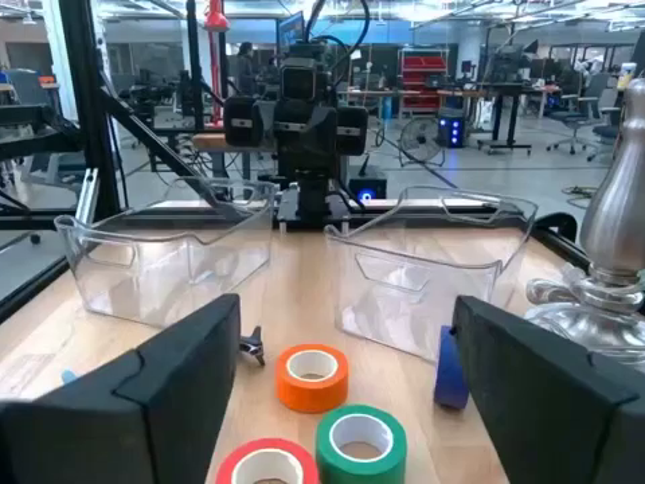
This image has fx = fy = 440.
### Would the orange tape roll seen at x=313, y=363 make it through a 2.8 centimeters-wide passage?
No

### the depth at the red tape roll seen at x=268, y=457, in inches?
10.9 inches

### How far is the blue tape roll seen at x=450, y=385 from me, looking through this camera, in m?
0.328 meters

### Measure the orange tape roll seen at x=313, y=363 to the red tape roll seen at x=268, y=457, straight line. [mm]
107 millimeters

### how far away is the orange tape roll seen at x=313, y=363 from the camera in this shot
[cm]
37.4 centimeters

